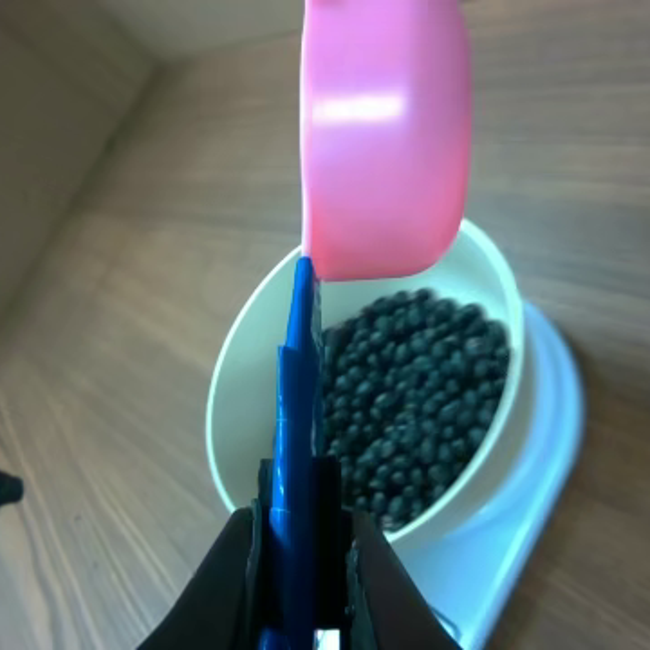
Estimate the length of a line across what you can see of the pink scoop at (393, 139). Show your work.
True size ≈ 3.6 cm
Edges: (302, 139), (470, 139)
Apparent size = 470 − 302 = 168 px
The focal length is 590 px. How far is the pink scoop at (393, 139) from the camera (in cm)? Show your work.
Distance = focal length × true size / apparent size = 590 × 3.6 / 168 = 12.6 cm
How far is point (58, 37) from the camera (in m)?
0.84
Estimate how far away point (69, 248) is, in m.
0.83
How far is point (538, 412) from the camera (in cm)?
26.1
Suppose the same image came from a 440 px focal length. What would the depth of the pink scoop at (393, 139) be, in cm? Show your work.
Distance = focal length × true size / apparent size = 440 × 3.6 / 168 = 9.4 cm
